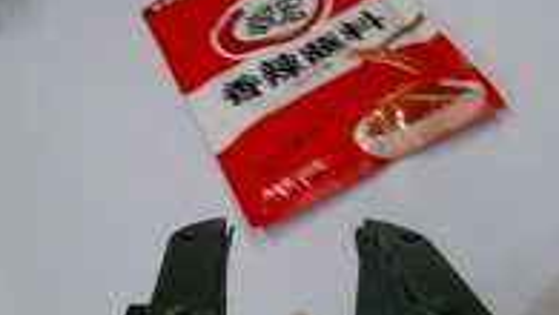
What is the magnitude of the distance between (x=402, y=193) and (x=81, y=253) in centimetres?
19.3

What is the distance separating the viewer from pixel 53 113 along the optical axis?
444 millimetres

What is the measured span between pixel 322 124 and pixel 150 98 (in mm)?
132

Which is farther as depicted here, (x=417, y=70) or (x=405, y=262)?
(x=417, y=70)

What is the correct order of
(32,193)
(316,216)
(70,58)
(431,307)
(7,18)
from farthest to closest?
(7,18) → (70,58) → (32,193) → (316,216) → (431,307)

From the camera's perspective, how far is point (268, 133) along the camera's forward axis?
1.232 feet

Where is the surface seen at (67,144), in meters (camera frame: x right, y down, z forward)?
(-0.147, -0.009, 0.424)

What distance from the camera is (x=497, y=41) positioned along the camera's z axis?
0.396 metres

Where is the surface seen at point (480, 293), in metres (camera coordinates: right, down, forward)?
(0.098, 0.067, 0.309)

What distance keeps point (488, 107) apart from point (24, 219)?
0.292m

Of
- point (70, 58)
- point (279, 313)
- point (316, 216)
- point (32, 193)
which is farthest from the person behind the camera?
point (70, 58)

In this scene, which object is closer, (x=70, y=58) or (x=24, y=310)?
(x=24, y=310)

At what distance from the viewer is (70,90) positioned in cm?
45.5

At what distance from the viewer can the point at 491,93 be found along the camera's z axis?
1.190 feet

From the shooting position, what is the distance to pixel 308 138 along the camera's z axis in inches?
14.30

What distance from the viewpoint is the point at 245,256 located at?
0.345 metres

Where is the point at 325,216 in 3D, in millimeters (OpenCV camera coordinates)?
(25, 33, 350)

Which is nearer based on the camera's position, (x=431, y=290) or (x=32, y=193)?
(x=431, y=290)

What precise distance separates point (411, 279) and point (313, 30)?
358 millimetres

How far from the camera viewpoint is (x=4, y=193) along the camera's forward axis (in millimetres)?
411

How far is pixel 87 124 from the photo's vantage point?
43.0 centimetres

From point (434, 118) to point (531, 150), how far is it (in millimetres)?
54

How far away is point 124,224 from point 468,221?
0.198m
